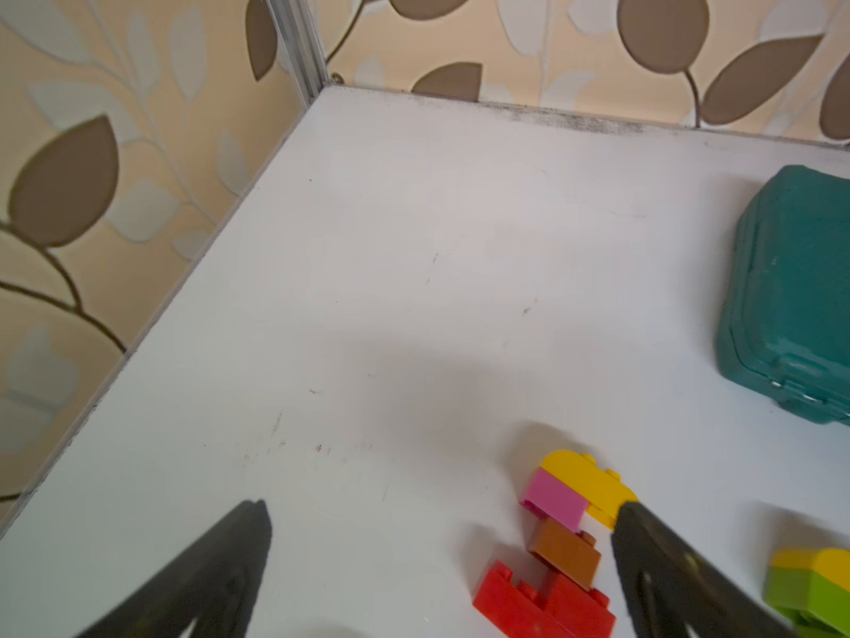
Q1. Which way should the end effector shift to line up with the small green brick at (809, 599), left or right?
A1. Hmm, right.

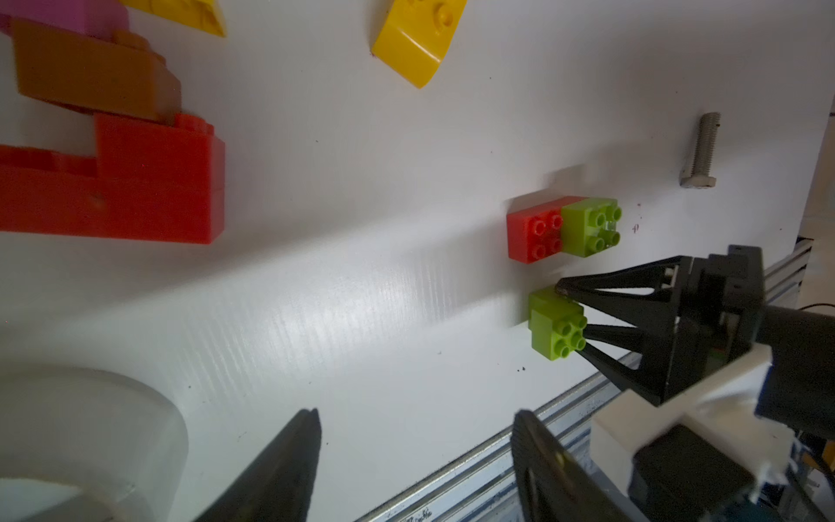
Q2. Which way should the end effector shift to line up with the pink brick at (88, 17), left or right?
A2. Hmm, left.

